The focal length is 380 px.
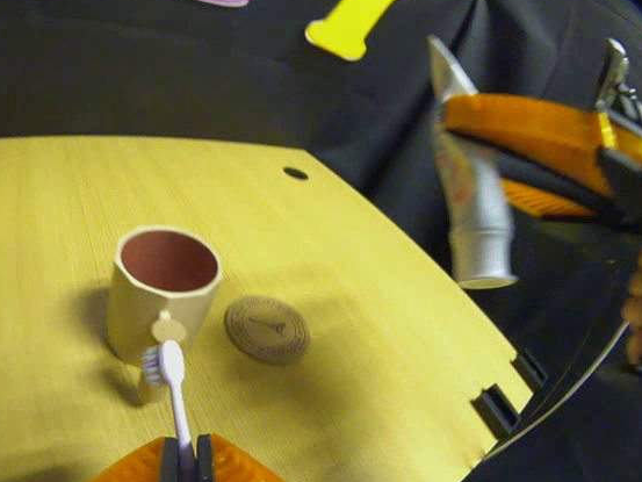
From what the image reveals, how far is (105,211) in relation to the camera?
401 millimetres

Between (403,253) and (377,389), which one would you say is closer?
(377,389)

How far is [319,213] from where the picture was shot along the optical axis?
25.89 inches

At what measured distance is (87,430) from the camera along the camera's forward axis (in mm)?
190

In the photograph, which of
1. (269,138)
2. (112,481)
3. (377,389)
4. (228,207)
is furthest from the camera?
(269,138)

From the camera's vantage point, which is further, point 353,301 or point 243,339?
point 353,301

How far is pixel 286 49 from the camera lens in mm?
606

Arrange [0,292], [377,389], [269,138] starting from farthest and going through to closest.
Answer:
[269,138] > [377,389] > [0,292]

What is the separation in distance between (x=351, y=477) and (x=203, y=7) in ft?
2.297

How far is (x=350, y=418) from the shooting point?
1.051 ft

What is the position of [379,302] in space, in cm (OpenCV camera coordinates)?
(8.3, 9.2, 50.7)

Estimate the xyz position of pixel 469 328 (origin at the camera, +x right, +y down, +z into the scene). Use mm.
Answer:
(261, 151, 582)

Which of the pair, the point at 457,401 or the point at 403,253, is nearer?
the point at 457,401

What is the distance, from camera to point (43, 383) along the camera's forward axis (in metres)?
0.198

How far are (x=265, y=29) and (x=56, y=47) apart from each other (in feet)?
1.121

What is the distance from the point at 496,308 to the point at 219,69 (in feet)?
2.896

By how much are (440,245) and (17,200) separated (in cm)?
102.6

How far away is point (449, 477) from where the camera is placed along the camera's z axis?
0.313 meters

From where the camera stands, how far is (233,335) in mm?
337

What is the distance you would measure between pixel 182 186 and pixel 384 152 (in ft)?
2.041

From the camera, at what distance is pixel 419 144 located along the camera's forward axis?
95.6 cm

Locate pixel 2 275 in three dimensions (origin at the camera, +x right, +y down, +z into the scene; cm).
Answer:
(-29.1, 3.0, 25.1)

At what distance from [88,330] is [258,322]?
170 millimetres
